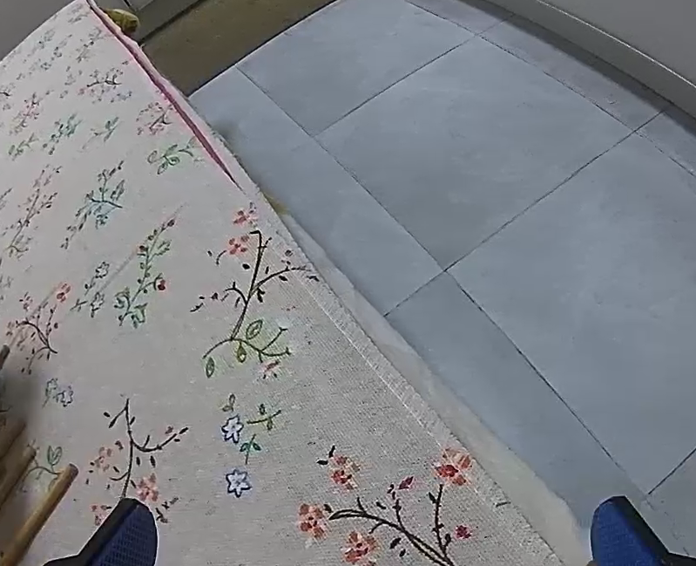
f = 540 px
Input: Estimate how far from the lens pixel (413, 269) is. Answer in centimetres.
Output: 57.9
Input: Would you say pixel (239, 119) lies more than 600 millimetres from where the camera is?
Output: Yes
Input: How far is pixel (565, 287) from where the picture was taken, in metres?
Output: 0.509
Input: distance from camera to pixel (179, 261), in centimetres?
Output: 22.8
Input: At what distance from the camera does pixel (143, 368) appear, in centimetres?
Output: 20.8
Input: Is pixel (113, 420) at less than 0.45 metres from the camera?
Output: Yes
